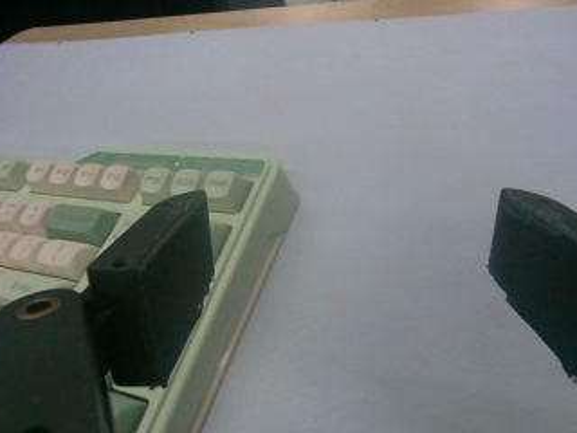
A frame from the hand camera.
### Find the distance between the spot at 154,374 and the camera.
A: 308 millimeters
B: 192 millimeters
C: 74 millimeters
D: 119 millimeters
C

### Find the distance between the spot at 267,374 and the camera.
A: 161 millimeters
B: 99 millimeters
A

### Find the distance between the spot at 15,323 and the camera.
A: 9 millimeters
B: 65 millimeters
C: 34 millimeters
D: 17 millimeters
B

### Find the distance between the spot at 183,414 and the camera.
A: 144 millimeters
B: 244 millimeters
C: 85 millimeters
A

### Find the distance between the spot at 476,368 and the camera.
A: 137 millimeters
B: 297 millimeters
A

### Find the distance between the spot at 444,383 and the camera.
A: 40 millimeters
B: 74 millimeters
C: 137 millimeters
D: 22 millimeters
C

